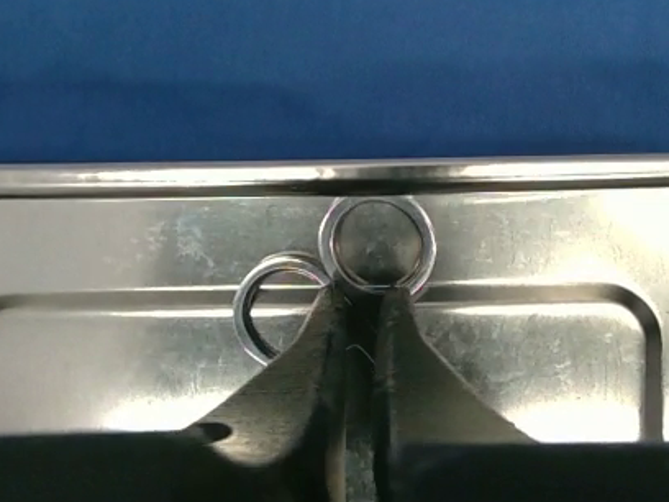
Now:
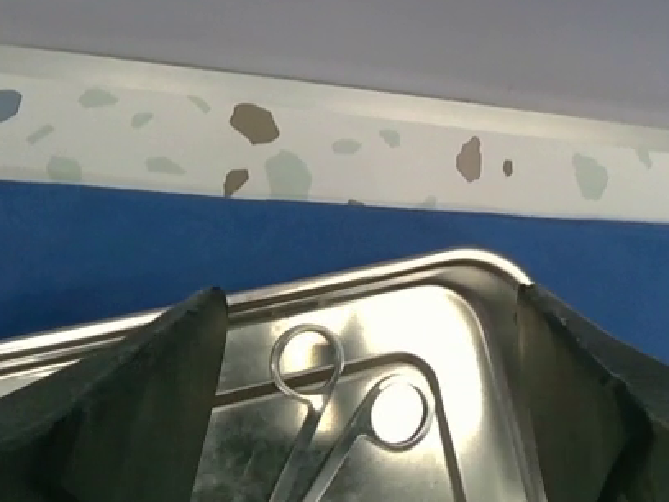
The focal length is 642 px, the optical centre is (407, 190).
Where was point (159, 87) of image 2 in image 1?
out of view
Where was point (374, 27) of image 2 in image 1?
out of view
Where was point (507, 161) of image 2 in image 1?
out of view
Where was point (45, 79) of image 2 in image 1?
out of view
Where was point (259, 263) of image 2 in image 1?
[369, 1]
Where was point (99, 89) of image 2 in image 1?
out of view
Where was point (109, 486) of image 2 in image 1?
on the gripper
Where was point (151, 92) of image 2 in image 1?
out of view
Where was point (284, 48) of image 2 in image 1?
out of view
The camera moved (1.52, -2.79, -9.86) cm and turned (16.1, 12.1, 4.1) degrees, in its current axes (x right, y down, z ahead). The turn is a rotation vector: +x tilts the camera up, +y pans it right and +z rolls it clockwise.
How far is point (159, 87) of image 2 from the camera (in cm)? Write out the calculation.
Same point in image 1: out of view, so can't triangulate
Estimated depth ≈ 26.2 cm
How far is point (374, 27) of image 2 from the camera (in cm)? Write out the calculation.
Same point in image 1: out of view, so can't triangulate
Estimated depth ≈ 25.8 cm
